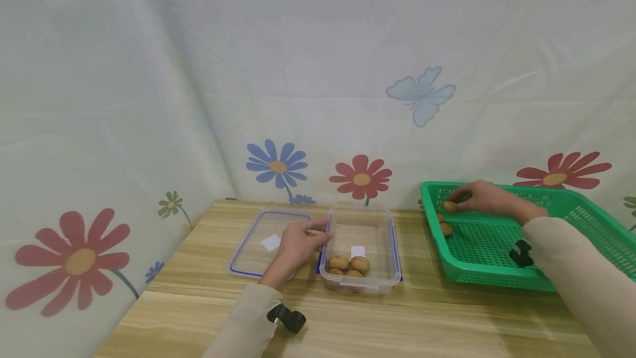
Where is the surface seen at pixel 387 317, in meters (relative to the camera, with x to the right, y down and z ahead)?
(0.111, 0.263, 0.423)

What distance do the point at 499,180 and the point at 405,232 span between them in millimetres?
256

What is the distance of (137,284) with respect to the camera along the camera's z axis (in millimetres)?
475

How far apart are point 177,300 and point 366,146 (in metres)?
0.493

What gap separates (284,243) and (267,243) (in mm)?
148

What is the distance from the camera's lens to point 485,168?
1.818 feet

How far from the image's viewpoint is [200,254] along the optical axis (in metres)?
0.538

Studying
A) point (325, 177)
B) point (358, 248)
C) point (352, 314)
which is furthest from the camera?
point (325, 177)

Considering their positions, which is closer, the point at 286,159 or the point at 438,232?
the point at 438,232

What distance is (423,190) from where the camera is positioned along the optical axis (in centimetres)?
56.3

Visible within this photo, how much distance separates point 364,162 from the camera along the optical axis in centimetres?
56.4

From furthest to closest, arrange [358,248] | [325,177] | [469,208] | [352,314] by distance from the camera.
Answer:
[325,177]
[358,248]
[469,208]
[352,314]

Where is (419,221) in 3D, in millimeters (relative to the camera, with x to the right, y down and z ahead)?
(245, 117, 621)

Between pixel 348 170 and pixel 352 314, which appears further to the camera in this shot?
pixel 348 170

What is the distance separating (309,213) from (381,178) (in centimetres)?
21.2

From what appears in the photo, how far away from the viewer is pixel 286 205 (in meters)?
0.692

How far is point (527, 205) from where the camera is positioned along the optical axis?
403 millimetres

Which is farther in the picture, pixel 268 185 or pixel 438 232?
pixel 268 185

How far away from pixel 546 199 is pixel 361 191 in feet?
1.405

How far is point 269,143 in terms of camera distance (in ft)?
1.830

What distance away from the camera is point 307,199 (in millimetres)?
674

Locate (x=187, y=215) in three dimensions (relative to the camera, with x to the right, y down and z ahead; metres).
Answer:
(-0.345, 0.097, 0.616)

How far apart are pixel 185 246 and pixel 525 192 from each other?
2.620ft
